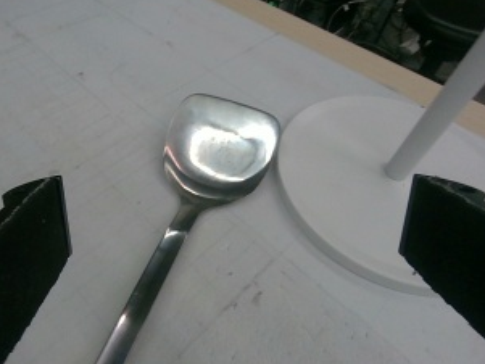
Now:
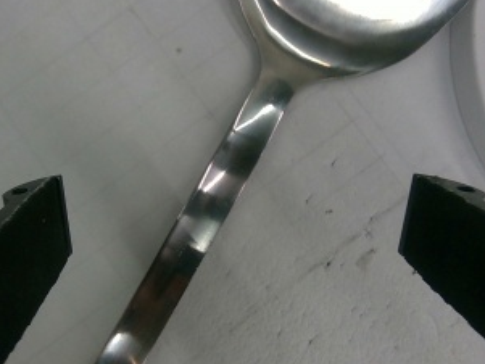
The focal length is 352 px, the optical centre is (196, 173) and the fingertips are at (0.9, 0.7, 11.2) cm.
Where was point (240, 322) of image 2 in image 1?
[185, 348]
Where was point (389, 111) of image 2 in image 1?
[253, 219]
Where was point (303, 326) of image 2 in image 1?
[226, 346]
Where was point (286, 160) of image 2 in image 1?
[201, 249]
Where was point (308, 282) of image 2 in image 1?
[224, 317]
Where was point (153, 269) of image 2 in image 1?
[130, 303]
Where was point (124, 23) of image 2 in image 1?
[109, 193]
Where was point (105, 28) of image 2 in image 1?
[99, 195]
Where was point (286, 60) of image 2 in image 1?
[194, 199]
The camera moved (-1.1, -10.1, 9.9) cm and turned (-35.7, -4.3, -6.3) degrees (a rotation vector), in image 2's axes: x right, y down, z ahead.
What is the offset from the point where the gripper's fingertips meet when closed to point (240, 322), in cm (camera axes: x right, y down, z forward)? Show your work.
Match in image 1: (185, 348)
Lens distortion: small
With the camera's turn undone = (185, 348) rotated by (35.7, 4.3, 6.3) degrees = (206, 115)
Disparity in y = 115 - 322 = -207 px
Pixels from centre = 115 - 173 = -58 px
Depth = (focal length * move down - pixels from centre * move ahead) / disparity = (352 * (-10.1) - (-58) * 9.9) / (-207) = (-3555.2 - (-574.2)) / (-207) = -2981 / (-207) = 14.4 cm
Right of the camera = (x - centre x) * depth / focal length = (240 - 196) * 14.4 / 352 = 1.8 cm
Down from the camera = (y - centre y) * depth / focal length = (322 - 173) * 14.4 / 352 = 6.1 cm
Offset = (right, down, depth) - fingertips = (1.8, 6.1, 14.4) - (0.9, 0.7, 11.2) = (0.9, 5.4, 3.2) cm
Between the fingers? no
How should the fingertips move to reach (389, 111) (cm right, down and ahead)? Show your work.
Match in image 1: (253, 219)
Lens distortion: small
With the camera's turn undone = (253, 219) rotated by (35.7, 4.3, 6.3) degrees = (297, -8)
Disparity in y = -8 - 111 = -119 px
Pixels from centre = -8 - 173 = -181 px
Depth = (focal length * move down - pixels from centre * move ahead) / disparity = (352 * (-10.1) - (-181) * 9.9) / (-119) = (-3555.2 - (-1791.9)) / (-119) = -1763.3 / (-119) = 14.8 cm
Right of the camera = (x - centre x) * depth / focal length = (389 - 196) * 14.8 / 352 = 8.1 cm
Down from the camera = (y - centre y) * depth / focal length = (111 - 173) * 14.8 / 352 = -2.6 cm
Offset = (right, down, depth) - fingertips = (8.1, -2.6, 14.8) - (0.9, 0.7, 11.2) = (7.2, -3.3, 3.6) cm
Between the fingers? no
